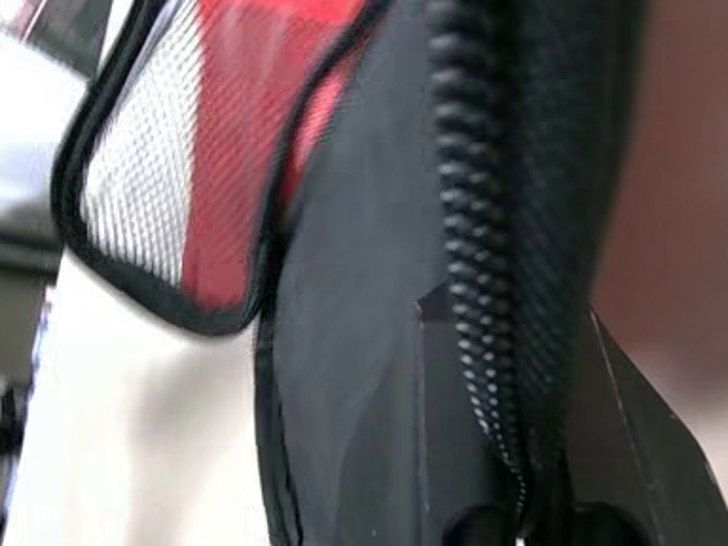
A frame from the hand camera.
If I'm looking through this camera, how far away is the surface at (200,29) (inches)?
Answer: The surface at (200,29) sits about 9.0 inches away.
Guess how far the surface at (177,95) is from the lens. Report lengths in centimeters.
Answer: Its depth is about 22.3 centimeters.
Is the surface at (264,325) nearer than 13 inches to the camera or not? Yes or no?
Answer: Yes
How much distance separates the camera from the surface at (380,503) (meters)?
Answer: I'd say 0.063 meters.
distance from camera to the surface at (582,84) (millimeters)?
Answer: Close to 57 millimeters.
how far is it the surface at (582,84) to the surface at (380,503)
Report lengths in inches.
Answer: Roughly 1.5 inches in a straight line.
